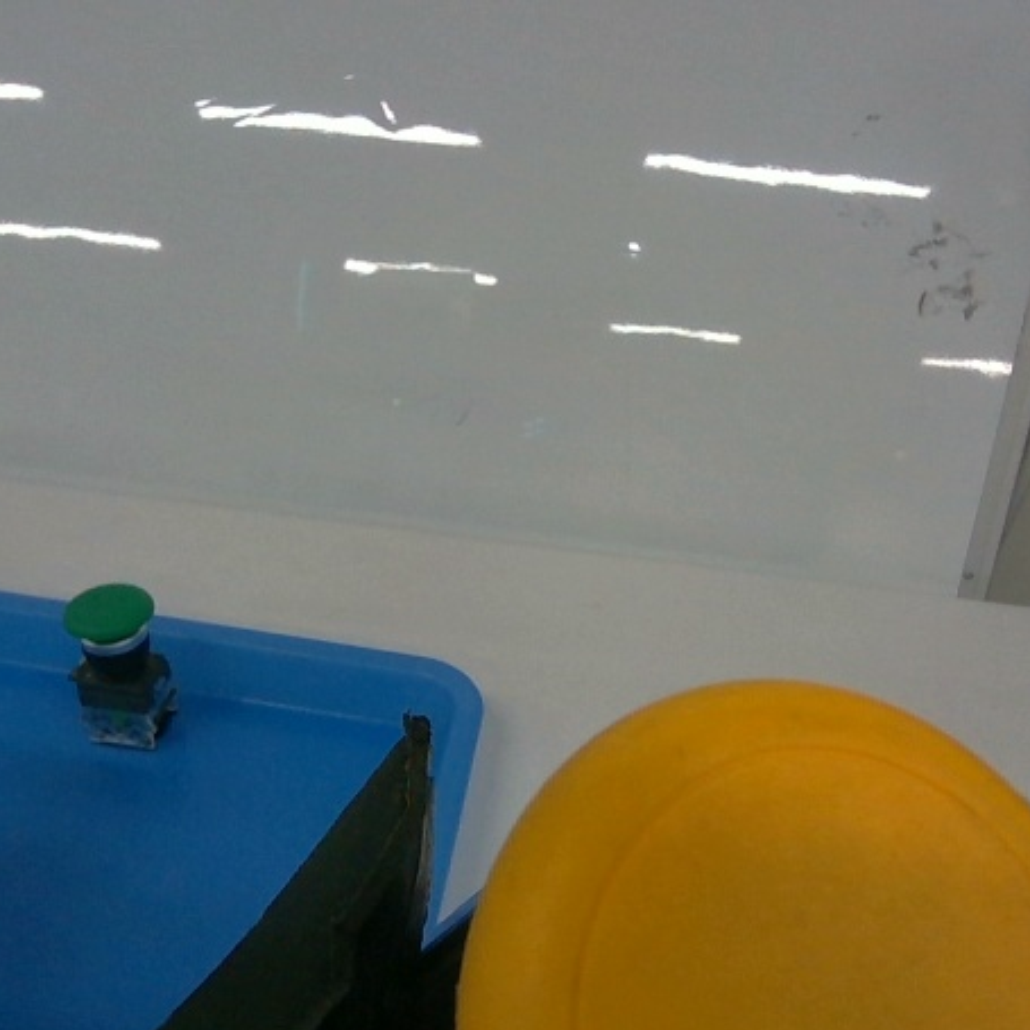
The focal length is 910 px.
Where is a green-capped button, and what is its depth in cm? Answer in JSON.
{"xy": [107, 612], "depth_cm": 40.4}
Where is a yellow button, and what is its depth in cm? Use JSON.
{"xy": [775, 883], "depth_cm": 6.6}
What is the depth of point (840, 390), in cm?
60.9
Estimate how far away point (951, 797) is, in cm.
6.7
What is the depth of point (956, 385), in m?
0.604
